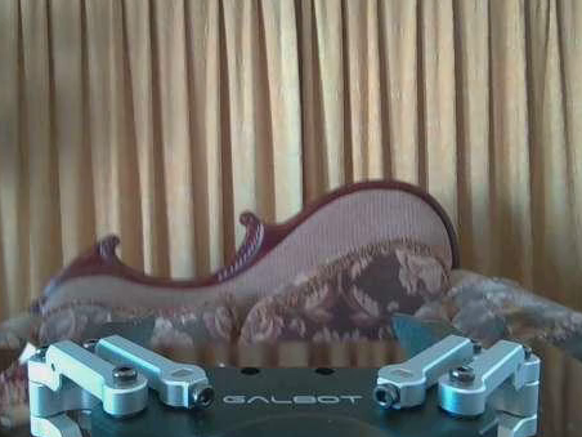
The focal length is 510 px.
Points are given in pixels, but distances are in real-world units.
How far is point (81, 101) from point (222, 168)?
79.6 centimetres

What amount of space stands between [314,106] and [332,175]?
36.0cm

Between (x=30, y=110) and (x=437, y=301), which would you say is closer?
(x=437, y=301)

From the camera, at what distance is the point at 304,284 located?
176.4cm

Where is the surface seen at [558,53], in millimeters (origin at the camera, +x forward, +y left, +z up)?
(2572, -1320, 819)

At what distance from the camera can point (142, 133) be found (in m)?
2.490

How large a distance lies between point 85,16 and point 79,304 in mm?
1531

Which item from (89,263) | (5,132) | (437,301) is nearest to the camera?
(437,301)

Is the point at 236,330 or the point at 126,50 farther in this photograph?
the point at 126,50

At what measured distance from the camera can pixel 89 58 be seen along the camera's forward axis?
245.8cm

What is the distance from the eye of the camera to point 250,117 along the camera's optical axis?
2.489 meters

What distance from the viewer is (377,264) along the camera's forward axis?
1.735m

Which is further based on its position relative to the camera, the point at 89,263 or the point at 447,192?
the point at 447,192

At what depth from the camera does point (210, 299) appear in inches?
73.35

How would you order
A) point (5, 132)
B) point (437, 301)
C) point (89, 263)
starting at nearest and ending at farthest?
point (437, 301)
point (89, 263)
point (5, 132)

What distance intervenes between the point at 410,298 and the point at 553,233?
4.258ft

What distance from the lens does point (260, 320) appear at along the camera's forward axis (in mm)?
1707

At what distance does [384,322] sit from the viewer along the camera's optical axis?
5.560ft

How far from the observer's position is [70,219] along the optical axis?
8.236 feet

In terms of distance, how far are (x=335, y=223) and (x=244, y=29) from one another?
1.158m

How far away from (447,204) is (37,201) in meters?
2.078

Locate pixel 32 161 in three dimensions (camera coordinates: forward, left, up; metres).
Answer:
(2.479, 1.325, 0.291)

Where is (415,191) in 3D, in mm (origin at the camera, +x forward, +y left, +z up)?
(2008, -482, 107)
